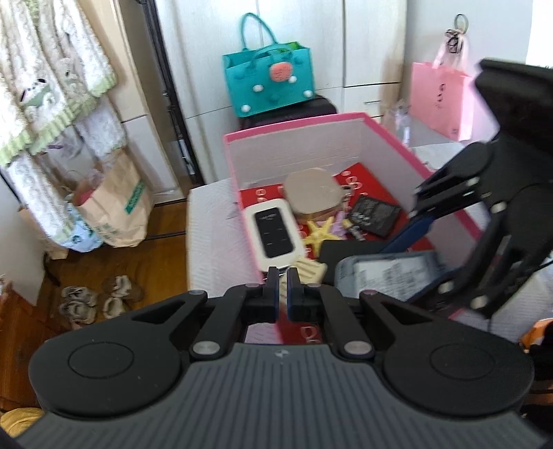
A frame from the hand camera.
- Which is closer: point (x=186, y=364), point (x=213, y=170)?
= point (x=186, y=364)
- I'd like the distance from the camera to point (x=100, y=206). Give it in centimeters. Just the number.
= 79.0
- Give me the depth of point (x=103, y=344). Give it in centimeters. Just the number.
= 5.2
